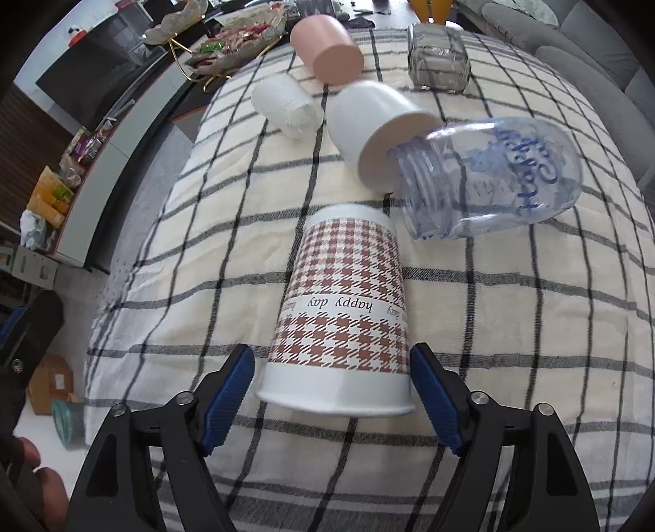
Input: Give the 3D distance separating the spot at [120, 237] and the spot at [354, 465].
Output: 1544 millimeters
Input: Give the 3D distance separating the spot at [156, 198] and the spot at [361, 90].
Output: 1316 millimeters
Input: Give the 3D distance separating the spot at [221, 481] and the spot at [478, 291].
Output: 216 millimeters
